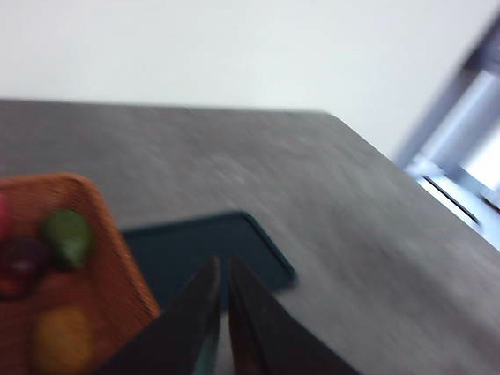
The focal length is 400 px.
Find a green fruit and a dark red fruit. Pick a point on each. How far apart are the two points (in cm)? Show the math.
Green fruit: pixel (65, 230), depth ≈ 45.7 cm
Dark red fruit: pixel (20, 259), depth ≈ 40.4 cm
Offset in the image plane ≈ 3.2 cm
Depth offset = 45.7 − 40.4 = 5.3 cm
Total distance = √(offset in the image plane² + depth offset²) = √(3.2² + 5.3²) = 6.2 cm
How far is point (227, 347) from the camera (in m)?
0.483
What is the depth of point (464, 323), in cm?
67.8
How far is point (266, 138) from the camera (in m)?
0.975
